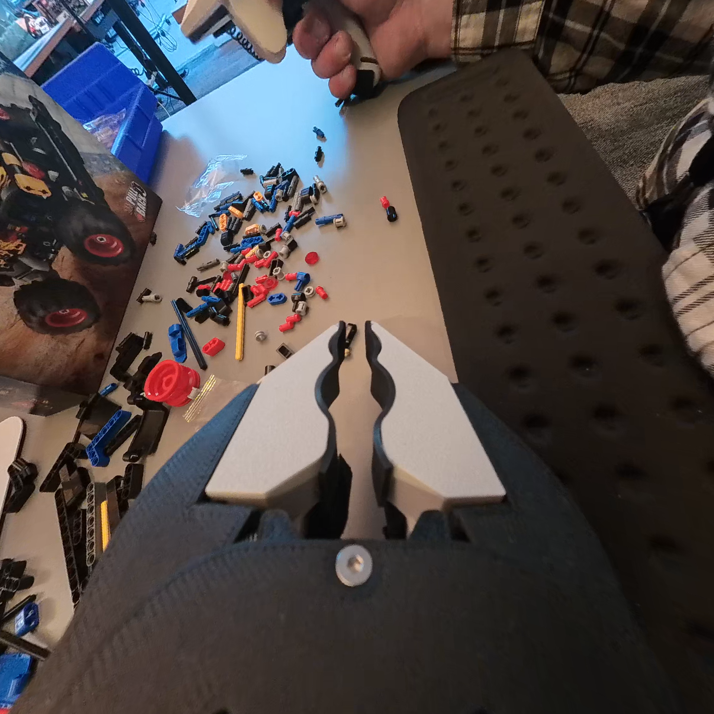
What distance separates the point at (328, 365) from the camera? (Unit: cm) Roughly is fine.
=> 10
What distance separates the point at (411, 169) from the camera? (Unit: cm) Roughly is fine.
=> 21
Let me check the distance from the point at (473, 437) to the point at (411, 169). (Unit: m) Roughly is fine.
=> 0.21
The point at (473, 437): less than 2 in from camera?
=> no
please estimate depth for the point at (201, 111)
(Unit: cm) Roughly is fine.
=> 45
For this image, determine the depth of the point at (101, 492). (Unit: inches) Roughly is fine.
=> 8
